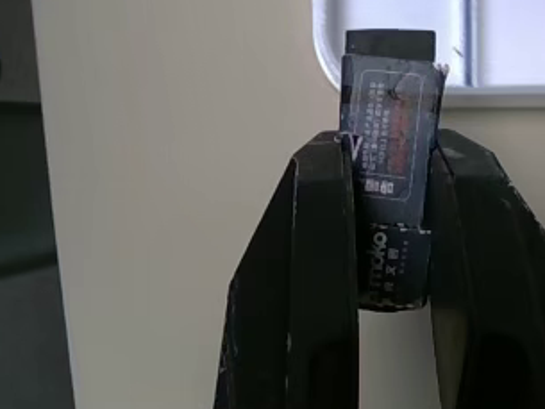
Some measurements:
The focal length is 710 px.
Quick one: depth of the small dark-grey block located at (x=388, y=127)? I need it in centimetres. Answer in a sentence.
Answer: I'd say 10.9 cm.
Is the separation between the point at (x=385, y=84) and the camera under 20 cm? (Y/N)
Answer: Y
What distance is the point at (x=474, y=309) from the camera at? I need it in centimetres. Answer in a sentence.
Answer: The depth is 8.0 cm.
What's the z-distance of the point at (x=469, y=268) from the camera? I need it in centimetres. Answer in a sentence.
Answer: I'd estimate 8.5 cm.
